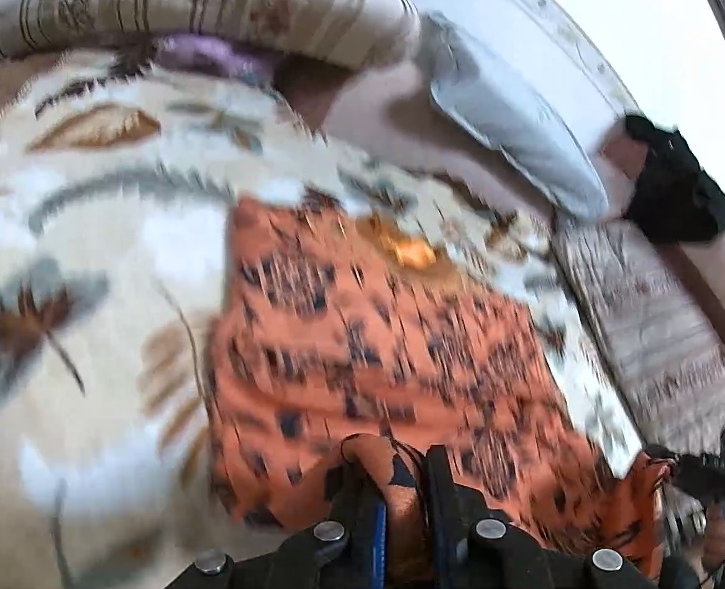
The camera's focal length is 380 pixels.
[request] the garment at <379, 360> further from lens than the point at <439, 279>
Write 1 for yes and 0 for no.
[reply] 0
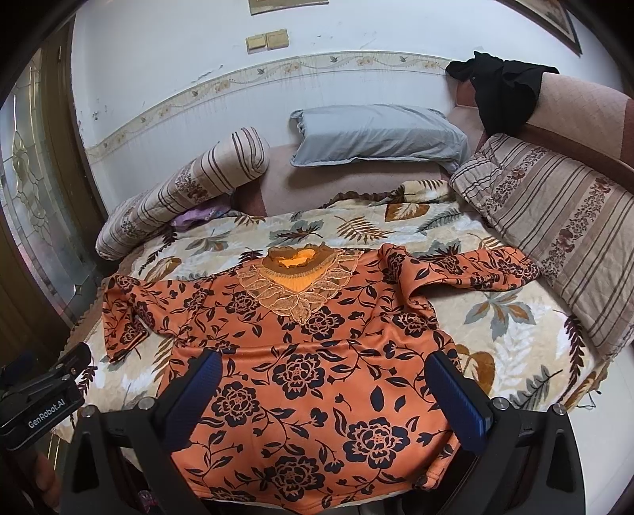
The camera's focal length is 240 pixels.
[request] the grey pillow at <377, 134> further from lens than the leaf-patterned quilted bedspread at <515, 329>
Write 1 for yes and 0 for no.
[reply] 1
